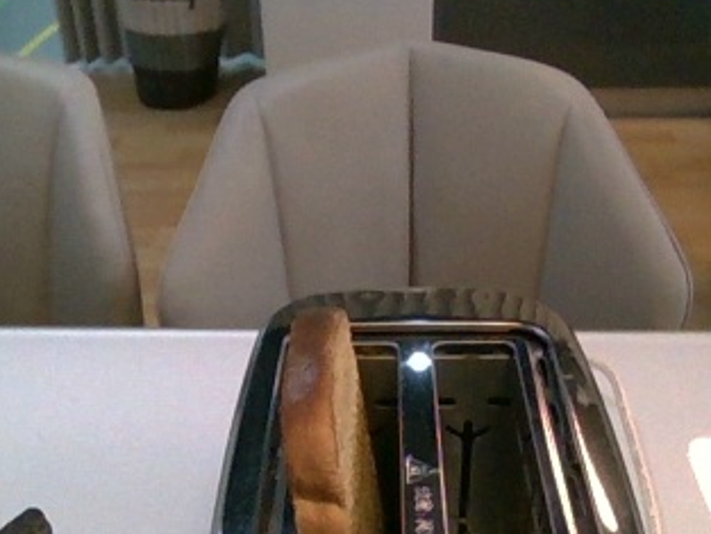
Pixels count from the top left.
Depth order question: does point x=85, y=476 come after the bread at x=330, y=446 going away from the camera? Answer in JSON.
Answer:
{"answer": true}
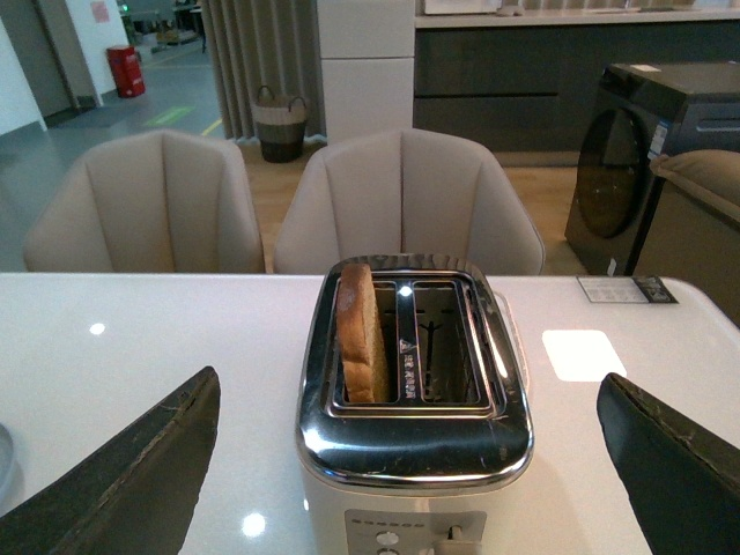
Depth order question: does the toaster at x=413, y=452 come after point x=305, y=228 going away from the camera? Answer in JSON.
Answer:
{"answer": false}
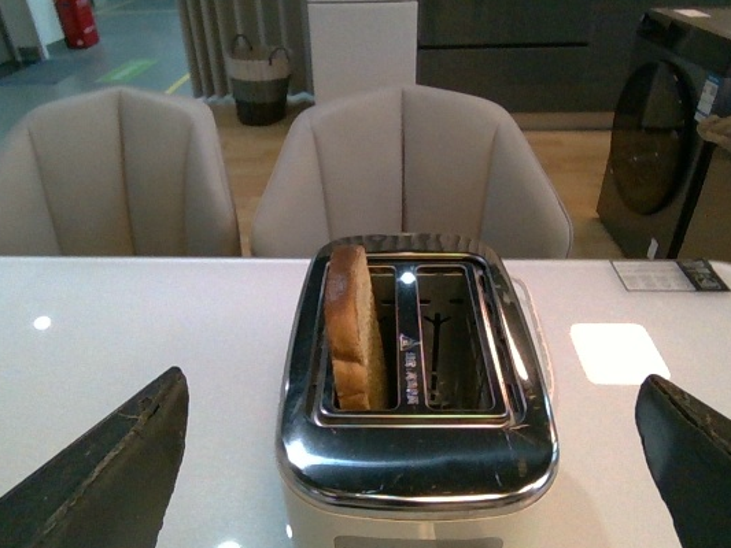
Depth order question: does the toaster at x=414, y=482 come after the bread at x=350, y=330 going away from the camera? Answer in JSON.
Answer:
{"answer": false}
